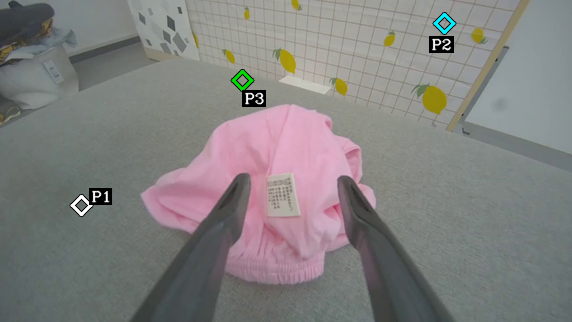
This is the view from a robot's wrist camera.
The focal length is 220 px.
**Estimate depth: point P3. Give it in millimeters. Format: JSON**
{"result_mm": 451}

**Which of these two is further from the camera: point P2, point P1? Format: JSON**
{"result": "point P2"}

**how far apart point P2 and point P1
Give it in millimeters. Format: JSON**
{"result_mm": 896}

